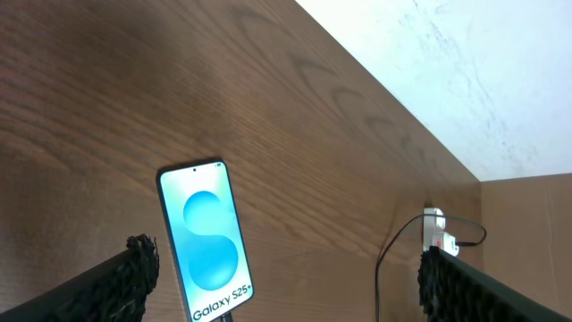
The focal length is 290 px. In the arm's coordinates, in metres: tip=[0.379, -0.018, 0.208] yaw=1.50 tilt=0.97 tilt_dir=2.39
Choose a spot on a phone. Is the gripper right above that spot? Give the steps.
Phone: at (193, 183)
Where the gripper would land: (115, 242)
Offset right in the picture ≈ 0.061 m
Offset up in the picture ≈ 0.056 m
Picture right, in the arm's axes = (cos(yaw), sin(yaw)) = (cos(1.50), sin(1.50)) = (0.071, 0.997)
Picture up, in the arm's axes = (-sin(yaw), cos(yaw)) = (-0.997, 0.071)
Move = offset right · picture right + offset up · picture up = 0.061 · (0.071, 0.997) + 0.056 · (-0.997, 0.071) = (-0.052, 0.065) m
Target = tip + move = (0.379, -0.018) + (-0.052, 0.065) = (0.327, 0.047) m
Length of the move = √((-0.052)² + 0.065²) = 0.083 m
Lined up (within 0.02 m)? 0.083 ≥ 0.02, so no
